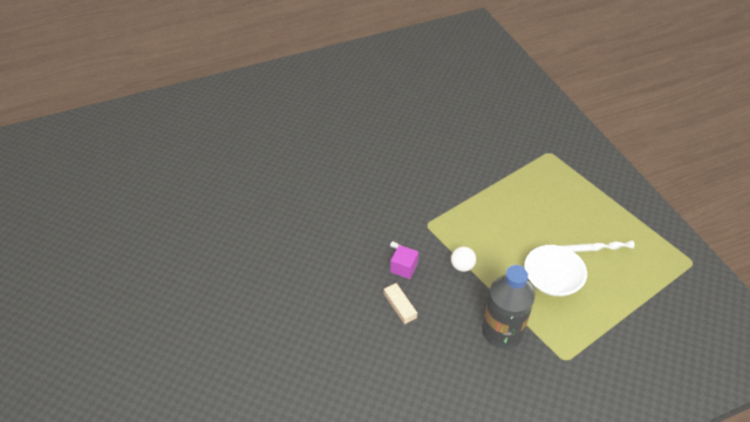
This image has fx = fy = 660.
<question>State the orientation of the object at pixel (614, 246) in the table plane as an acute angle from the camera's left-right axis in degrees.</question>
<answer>4°</answer>
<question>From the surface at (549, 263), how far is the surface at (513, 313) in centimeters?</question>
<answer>19.9 cm</answer>
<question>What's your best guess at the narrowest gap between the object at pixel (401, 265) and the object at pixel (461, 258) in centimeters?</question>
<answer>5.4 cm</answer>
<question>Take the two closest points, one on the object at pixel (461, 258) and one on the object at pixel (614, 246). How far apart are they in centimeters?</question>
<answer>14.1 cm</answer>
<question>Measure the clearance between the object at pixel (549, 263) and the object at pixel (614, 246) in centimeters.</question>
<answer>1.6 cm</answer>
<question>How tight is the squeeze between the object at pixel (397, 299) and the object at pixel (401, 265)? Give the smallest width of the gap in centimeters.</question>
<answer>2.6 cm</answer>
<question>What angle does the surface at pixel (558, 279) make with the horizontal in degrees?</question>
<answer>0°</answer>
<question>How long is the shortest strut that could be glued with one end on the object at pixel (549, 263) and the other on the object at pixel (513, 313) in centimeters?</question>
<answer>4.9 cm</answer>
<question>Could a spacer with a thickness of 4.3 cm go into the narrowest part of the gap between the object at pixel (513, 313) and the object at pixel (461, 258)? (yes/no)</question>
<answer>yes</answer>
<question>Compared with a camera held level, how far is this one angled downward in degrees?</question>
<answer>49°</answer>
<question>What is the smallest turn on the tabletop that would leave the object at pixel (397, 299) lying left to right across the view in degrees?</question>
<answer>61°</answer>
